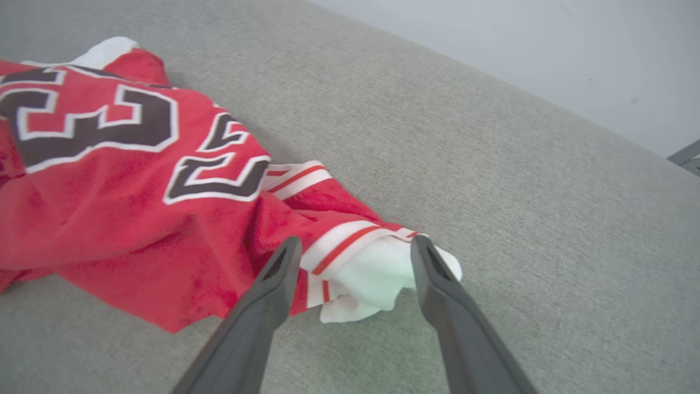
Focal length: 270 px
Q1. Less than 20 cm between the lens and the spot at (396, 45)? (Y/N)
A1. N.

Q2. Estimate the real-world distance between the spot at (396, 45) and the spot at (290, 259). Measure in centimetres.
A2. About 28.9 cm.

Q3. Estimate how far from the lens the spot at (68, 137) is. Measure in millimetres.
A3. About 113 mm.

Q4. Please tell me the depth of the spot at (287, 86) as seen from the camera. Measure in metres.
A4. About 0.254 m.

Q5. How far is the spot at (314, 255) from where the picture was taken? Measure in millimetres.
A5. About 126 mm.

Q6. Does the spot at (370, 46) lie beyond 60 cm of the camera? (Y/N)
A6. N.

